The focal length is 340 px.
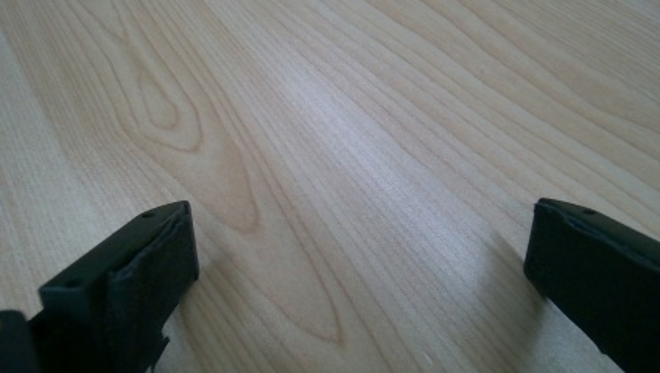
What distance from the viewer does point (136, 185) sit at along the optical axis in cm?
10.8

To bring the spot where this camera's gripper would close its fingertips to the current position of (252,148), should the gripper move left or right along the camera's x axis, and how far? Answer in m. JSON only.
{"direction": "left", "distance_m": 0.034}

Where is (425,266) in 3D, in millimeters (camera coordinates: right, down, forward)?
(28, 23, 96)

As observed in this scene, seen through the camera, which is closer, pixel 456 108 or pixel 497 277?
pixel 497 277

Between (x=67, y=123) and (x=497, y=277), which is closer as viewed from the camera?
(x=497, y=277)

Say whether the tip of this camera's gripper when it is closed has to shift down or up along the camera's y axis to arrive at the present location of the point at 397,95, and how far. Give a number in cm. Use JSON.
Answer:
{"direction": "up", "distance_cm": 4.2}

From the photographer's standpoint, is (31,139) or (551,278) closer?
(551,278)

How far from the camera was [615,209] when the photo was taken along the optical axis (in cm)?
10.4

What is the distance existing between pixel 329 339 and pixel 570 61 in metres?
0.139

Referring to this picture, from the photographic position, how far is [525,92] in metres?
0.126

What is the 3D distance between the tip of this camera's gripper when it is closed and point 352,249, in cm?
1.7

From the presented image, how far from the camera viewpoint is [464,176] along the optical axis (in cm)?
10.9

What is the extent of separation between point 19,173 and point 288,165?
0.089 m

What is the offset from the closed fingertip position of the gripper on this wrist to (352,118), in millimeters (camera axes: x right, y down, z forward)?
(-1, -33, 7)

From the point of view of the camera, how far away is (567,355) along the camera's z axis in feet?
0.281

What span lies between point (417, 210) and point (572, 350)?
0.172 feet

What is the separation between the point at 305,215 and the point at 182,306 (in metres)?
0.042

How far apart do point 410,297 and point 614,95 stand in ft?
0.366

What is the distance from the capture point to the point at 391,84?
127mm

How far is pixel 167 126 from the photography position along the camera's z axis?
4.65 inches

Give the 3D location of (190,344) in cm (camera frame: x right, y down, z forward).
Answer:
(-3.5, 4.0, 8.6)

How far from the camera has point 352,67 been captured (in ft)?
0.431

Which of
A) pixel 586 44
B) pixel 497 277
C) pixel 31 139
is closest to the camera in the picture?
pixel 497 277

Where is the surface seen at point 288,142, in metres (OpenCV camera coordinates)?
(-0.014, -0.015, 0.115)

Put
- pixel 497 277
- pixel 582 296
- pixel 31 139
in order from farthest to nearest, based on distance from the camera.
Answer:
pixel 31 139 → pixel 497 277 → pixel 582 296

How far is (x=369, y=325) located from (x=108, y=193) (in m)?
0.090

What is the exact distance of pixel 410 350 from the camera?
0.282 feet
